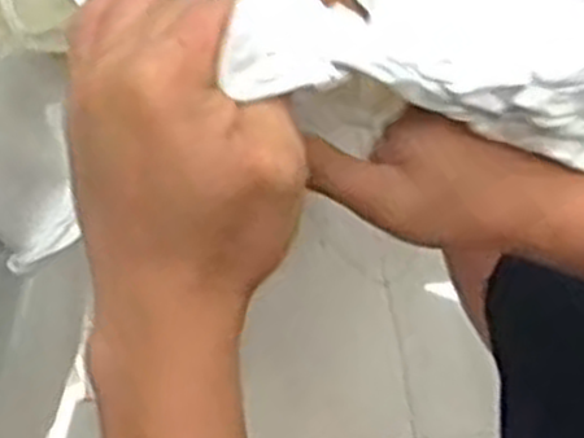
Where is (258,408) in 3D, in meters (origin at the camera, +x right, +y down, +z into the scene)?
(-0.047, 0.264, 1.429)

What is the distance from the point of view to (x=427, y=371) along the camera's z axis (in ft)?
4.786

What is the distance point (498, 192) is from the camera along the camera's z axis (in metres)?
0.456

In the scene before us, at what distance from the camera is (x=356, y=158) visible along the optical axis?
44.9 centimetres

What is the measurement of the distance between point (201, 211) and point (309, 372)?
1.148m

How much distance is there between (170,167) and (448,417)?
3.940 feet

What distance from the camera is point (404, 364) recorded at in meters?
1.457

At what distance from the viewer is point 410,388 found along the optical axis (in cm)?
145.9

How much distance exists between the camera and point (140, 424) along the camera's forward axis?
1.108ft

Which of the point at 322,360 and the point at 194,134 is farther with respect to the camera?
the point at 322,360

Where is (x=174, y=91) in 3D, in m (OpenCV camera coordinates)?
(-0.037, -0.041, 0.320)

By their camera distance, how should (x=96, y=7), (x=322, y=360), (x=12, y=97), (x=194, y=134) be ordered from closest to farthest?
1. (x=194, y=134)
2. (x=96, y=7)
3. (x=12, y=97)
4. (x=322, y=360)

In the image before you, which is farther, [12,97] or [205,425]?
[12,97]

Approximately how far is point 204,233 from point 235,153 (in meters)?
0.028

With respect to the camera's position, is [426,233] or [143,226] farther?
[426,233]

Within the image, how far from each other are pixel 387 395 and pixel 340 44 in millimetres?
1150

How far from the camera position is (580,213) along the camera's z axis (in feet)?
1.513

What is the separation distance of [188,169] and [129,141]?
2.4 cm

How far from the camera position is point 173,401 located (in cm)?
33.1

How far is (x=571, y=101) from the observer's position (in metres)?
0.432

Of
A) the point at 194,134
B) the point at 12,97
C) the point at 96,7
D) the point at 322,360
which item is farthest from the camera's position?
the point at 322,360

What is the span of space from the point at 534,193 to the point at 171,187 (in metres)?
0.198

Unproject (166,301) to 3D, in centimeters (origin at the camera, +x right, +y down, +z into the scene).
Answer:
(-4.1, 2.7, 33.1)
